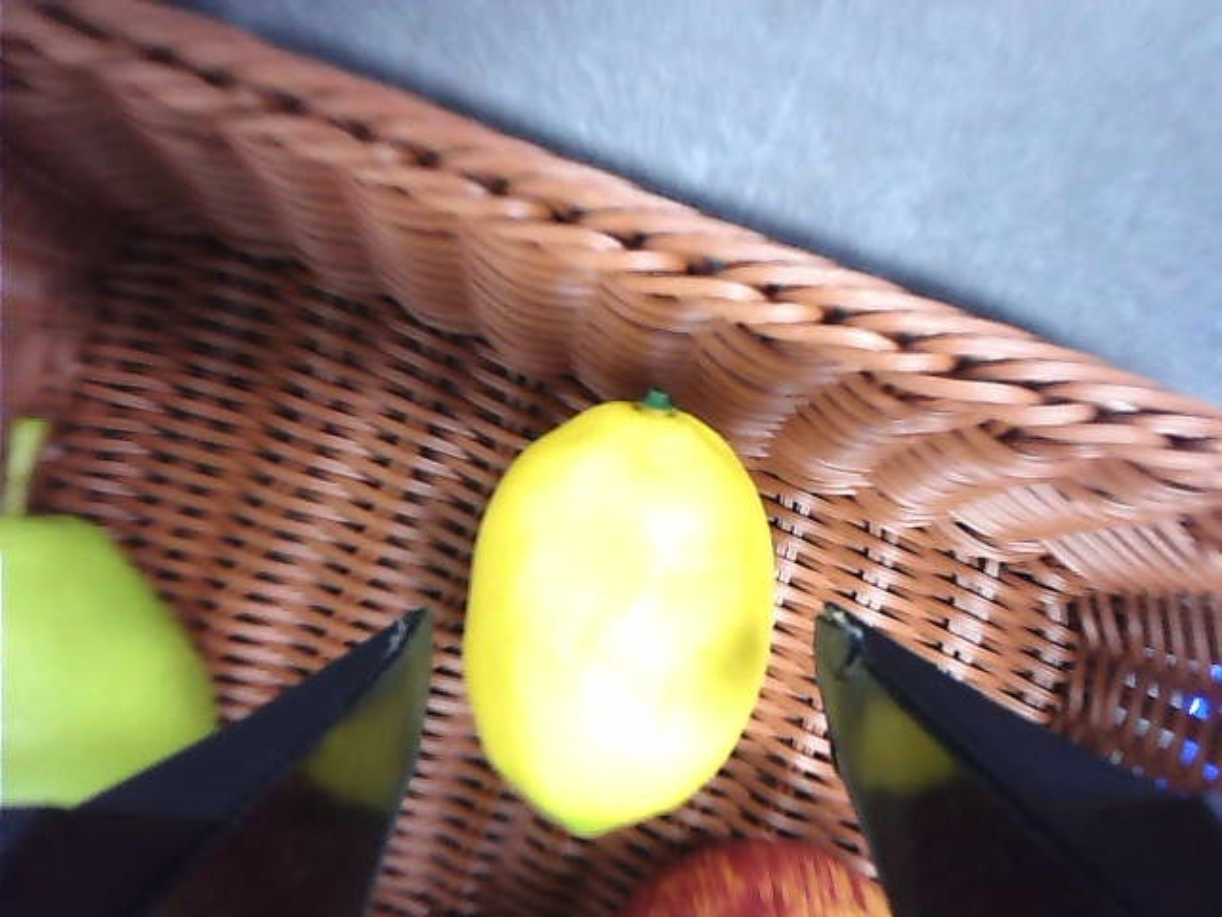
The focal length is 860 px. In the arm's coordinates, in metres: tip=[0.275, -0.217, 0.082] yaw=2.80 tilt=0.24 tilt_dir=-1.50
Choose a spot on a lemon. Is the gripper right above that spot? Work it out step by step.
Lemon: at (615, 616)
Going straight down, the gripper lands at: (629, 618)
Gap right in the picture ≈ -0.002 m
Gap up in the picture ≈ 0.000 m
Picture right, in the arm's axes = (cos(yaw), sin(yaw)) = (cos(2.80), sin(2.80)) = (-0.942, 0.335)
Picture up, in the arm's axes = (-sin(yaw), cos(yaw)) = (-0.335, -0.942)
Move = gap right · picture right + gap up · picture up = -0.002 · (-0.942, 0.335) + 0.000 · (-0.335, -0.942) = (0.002, -0.001) m
Target = tip + move = (0.275, -0.217) + (0.002, -0.001) = (0.277, -0.218) m
Length of the move = √(0.002² + (-0.001)²) = 0.002 m
Lined up (within 0.02 m)? 0.002 < 0.02, so yes
